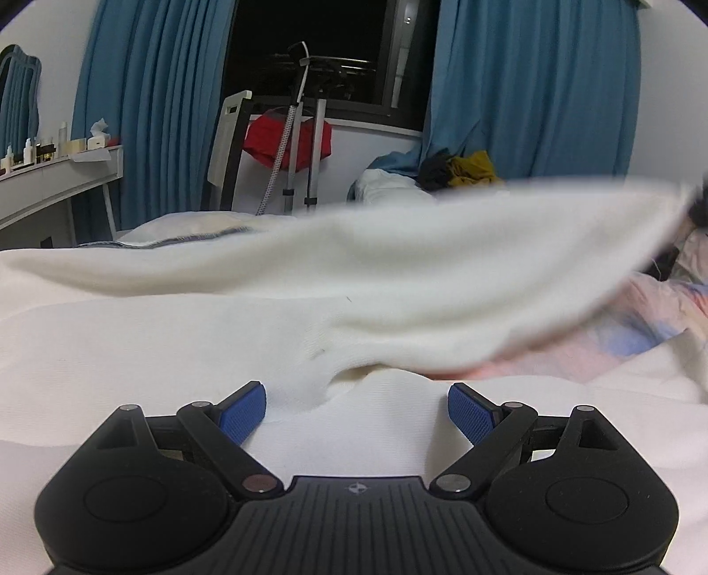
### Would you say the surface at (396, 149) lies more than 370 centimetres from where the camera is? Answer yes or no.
no

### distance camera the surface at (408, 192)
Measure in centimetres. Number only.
117.6

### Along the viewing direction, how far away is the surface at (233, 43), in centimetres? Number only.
131.1

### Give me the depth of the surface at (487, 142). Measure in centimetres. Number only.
141.5

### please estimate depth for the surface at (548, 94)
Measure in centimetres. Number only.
124.7

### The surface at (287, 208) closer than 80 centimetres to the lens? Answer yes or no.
no

